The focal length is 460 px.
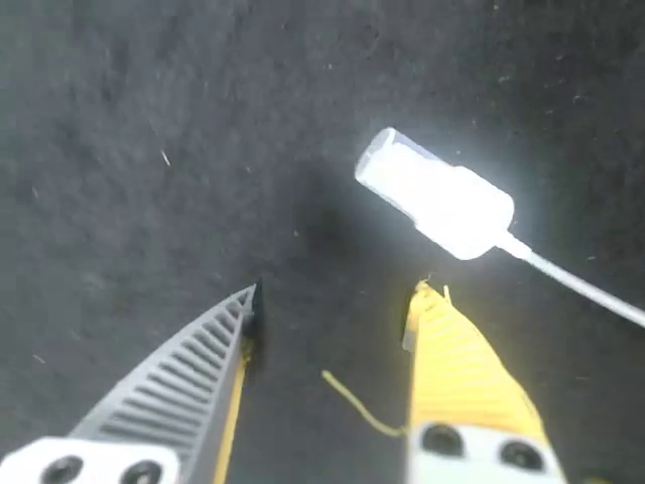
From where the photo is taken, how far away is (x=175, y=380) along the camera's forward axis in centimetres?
9.3

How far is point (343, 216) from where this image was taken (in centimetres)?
14.2

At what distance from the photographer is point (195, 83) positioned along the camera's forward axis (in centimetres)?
12.1

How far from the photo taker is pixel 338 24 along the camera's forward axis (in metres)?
0.116

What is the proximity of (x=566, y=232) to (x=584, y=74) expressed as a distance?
5.0 centimetres

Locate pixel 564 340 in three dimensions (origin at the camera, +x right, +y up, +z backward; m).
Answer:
(0.093, -0.038, -0.169)

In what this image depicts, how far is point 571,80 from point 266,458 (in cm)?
17.6

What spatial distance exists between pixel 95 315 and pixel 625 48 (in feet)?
0.583

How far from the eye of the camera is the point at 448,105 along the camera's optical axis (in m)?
0.127

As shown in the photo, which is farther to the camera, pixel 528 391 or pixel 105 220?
pixel 528 391

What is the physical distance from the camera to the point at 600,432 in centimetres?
19.3

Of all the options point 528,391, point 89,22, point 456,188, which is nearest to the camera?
point 89,22

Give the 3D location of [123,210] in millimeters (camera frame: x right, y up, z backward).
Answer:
(-56, 8, -138)

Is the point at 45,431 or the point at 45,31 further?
the point at 45,431

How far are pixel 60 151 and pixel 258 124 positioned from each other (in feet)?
0.184

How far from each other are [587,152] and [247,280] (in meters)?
0.111

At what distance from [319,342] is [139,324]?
0.063 m

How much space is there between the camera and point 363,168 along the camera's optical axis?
0.441ft

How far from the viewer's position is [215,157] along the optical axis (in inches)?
5.17

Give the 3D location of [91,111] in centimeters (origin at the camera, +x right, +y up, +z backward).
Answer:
(-5.9, 3.4, -12.4)

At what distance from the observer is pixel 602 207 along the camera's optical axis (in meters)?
0.144

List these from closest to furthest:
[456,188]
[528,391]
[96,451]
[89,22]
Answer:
[96,451], [89,22], [456,188], [528,391]
